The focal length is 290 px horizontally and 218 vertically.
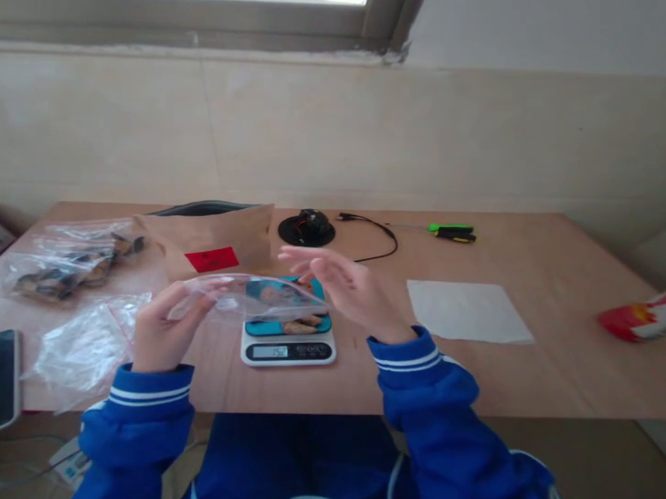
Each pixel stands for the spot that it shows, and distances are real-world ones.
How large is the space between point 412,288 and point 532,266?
0.263 m

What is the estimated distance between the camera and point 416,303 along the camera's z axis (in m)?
0.542

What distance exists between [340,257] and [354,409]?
286 millimetres

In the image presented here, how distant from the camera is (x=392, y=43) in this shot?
0.429 metres

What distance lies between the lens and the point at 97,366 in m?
0.347

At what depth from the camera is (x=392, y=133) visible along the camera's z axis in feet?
1.814

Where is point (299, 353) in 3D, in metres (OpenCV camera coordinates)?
(-0.050, 0.196, 0.422)

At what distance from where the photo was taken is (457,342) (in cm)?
50.0

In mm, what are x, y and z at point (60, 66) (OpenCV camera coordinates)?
(-421, -380, 369)

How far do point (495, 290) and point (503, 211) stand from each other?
30.0cm

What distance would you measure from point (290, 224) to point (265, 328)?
31.5 centimetres

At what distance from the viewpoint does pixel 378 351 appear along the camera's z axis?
0.971 ft

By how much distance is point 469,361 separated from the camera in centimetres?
47.8

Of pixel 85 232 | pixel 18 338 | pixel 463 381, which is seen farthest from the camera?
pixel 85 232

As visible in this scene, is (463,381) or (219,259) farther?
(219,259)

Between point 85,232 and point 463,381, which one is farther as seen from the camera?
point 85,232

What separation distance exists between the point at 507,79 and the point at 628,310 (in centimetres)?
51.7

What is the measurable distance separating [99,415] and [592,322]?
70.7 cm

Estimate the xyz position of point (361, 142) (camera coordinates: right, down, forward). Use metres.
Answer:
(0.050, -0.270, 0.556)

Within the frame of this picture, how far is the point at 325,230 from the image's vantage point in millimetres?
609

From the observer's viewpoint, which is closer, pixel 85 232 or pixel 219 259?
pixel 219 259

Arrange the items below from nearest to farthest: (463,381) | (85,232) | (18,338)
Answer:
1. (463,381)
2. (18,338)
3. (85,232)

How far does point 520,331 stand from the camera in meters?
0.535
